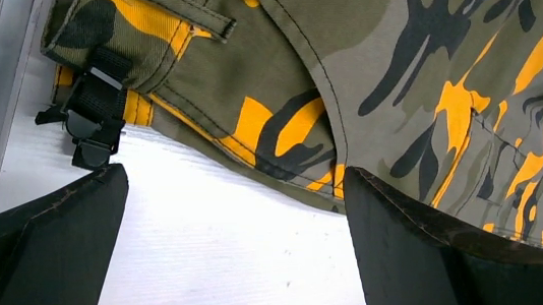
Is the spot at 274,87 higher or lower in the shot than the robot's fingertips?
higher

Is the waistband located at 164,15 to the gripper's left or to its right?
left

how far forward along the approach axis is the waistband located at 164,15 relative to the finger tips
0.054 meters

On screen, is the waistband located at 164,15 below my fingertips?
no

